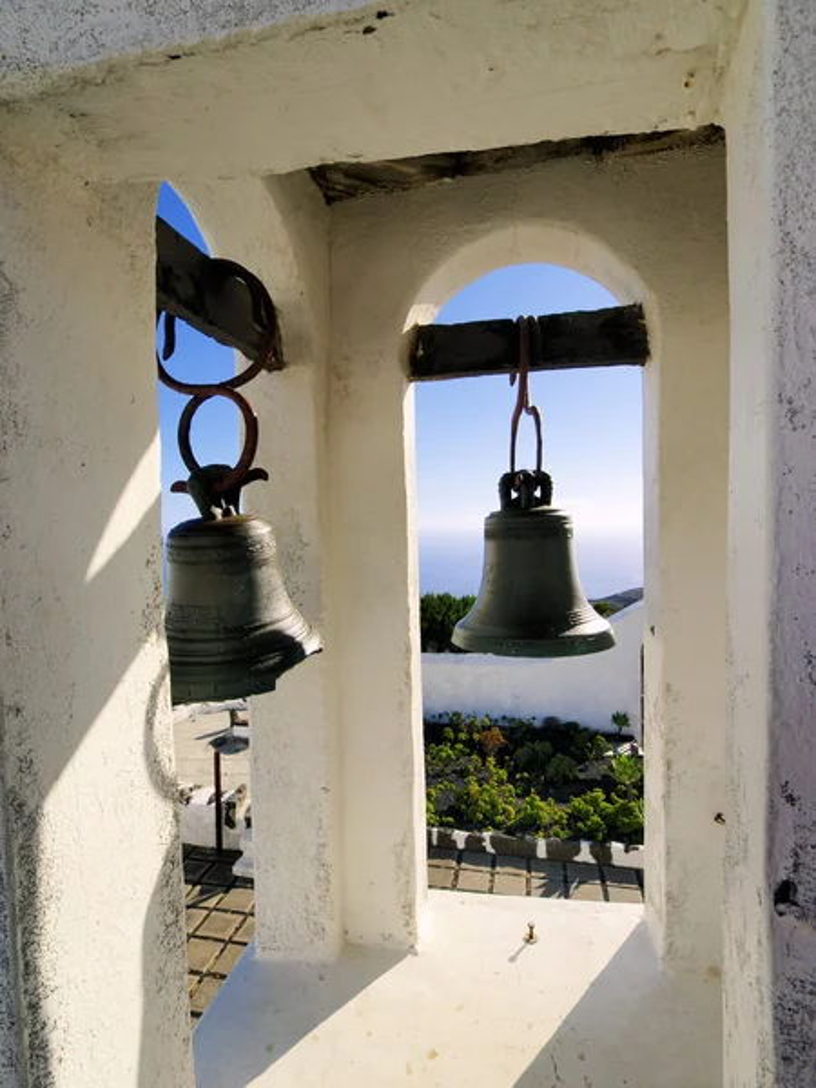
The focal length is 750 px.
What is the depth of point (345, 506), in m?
2.11
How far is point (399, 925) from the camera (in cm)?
211.7
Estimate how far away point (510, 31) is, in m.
0.82
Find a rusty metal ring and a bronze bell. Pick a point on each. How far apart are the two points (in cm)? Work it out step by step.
Rusty metal ring: at (247, 437), depth ≈ 144.0 cm
Bronze bell: at (229, 612), depth ≈ 146.7 cm
Offset in the image plane ≈ 33.8 cm
Depth offset = 146.7 - 144.0 = 2.7 cm
Total distance = √(offset in the image plane² + depth offset²) = √(33.8² + 2.7²) = 33.9 cm
